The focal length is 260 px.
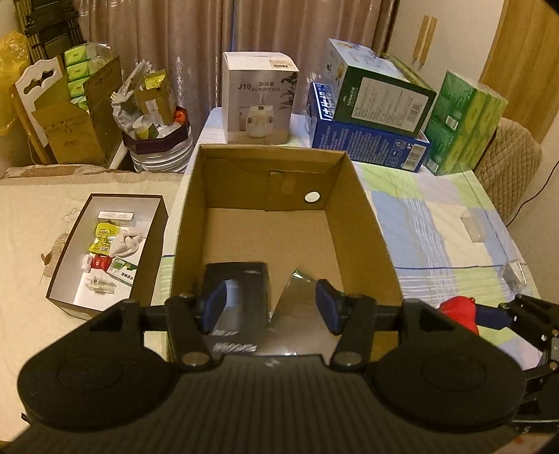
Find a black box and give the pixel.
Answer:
[241, 297]

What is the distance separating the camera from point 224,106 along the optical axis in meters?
0.497

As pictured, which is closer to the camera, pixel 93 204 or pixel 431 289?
pixel 431 289

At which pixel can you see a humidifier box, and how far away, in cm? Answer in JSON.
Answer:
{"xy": [260, 98], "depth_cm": 46.2}

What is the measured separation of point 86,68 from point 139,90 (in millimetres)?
380

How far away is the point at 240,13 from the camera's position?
101.6 cm

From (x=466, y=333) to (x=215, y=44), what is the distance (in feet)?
5.110

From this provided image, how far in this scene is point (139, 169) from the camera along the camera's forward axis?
1011 mm

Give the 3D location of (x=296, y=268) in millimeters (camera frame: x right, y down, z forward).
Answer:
(36, 70, 373)

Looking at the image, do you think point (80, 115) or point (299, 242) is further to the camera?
point (80, 115)

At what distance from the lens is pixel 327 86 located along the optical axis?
539 mm

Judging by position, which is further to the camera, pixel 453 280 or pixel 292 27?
pixel 292 27

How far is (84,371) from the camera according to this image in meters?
0.044

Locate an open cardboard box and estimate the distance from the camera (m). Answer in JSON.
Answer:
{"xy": [363, 224], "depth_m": 0.308}

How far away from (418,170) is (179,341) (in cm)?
65.4

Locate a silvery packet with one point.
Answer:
[300,300]

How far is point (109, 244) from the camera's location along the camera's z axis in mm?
636

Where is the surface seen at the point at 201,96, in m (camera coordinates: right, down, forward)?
(-0.433, -0.759, 1.429)

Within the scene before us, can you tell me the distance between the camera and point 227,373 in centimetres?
5.4

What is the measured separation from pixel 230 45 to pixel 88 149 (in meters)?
0.915

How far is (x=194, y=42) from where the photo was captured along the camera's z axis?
116.7 centimetres
